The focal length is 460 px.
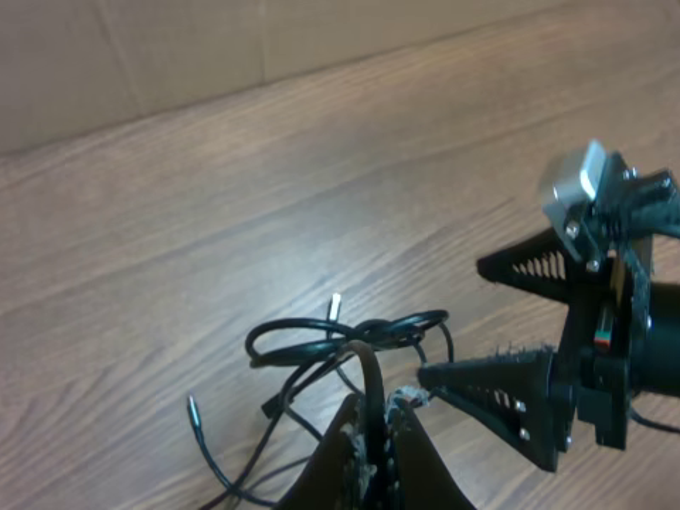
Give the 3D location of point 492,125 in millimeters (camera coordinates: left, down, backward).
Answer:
(-210, -178, -615)

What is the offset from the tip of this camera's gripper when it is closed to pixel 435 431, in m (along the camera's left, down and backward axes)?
(-0.094, 0.153, -0.385)

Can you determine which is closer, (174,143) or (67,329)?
(67,329)

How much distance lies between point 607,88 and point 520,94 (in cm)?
15.4

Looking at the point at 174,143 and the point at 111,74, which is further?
the point at 174,143

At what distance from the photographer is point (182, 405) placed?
461 mm

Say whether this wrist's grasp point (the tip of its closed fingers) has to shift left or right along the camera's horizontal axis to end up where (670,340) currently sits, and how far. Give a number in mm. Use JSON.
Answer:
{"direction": "right", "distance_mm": 144}

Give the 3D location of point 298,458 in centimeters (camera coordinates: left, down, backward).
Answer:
(4.0, 20.0, -45.8)

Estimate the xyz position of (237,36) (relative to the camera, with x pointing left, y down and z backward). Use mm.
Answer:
(108, -234, -502)

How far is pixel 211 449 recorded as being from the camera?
452 mm

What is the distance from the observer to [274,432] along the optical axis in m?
0.462

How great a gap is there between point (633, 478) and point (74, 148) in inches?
28.59

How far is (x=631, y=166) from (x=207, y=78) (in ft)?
1.903

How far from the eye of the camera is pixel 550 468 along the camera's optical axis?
0.214m

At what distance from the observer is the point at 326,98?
1.945ft

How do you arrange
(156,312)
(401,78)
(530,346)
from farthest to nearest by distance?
(401,78)
(530,346)
(156,312)

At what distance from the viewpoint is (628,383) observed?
0.645 feet

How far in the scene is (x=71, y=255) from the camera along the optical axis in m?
0.494

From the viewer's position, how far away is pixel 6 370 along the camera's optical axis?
455 mm

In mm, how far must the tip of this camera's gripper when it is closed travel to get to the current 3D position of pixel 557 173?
159

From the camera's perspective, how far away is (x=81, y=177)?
522mm

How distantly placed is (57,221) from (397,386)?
394 millimetres

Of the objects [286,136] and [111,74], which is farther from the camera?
[286,136]

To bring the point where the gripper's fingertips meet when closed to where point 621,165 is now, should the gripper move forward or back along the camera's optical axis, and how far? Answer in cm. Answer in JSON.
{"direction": "forward", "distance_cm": 10.9}

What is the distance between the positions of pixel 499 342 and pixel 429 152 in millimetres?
253

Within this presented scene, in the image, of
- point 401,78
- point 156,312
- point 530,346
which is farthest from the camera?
point 401,78

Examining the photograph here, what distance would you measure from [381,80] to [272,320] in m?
0.355
